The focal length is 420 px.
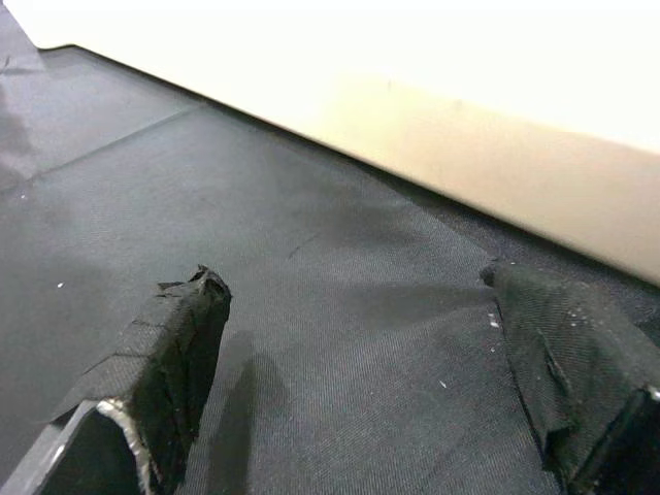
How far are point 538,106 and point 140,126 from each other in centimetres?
21.6

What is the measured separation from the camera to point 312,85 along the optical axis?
162mm

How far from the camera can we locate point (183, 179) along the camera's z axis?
0.641ft

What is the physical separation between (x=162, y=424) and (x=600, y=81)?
10.9cm

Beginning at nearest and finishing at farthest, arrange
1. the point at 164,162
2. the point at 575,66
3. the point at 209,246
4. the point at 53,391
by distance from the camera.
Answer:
the point at 575,66, the point at 53,391, the point at 209,246, the point at 164,162

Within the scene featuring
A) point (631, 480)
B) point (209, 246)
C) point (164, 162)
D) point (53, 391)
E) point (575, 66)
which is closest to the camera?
point (631, 480)

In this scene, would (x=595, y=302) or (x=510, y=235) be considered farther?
(x=510, y=235)

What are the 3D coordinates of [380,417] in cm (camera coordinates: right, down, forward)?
(1.1, 4.1, 10.1)

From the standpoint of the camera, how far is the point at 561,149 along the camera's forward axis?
0.104 m

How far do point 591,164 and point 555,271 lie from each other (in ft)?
0.124

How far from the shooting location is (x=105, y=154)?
22.3 centimetres

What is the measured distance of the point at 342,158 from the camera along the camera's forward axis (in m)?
0.191

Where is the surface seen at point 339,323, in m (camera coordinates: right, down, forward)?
(0.001, 0.022, 0.125)

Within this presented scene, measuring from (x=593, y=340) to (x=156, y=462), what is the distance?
71mm

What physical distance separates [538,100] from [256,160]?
0.131m

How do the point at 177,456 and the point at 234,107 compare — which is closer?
the point at 177,456

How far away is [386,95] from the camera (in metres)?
0.135

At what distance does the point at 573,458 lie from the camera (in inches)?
2.70

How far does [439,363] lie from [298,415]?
0.125 feet

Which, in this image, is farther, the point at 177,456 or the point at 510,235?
the point at 510,235

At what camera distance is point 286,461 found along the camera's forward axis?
96 millimetres

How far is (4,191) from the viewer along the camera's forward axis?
8.11 inches

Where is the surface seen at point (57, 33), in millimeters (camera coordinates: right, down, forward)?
(-227, -175, 342)
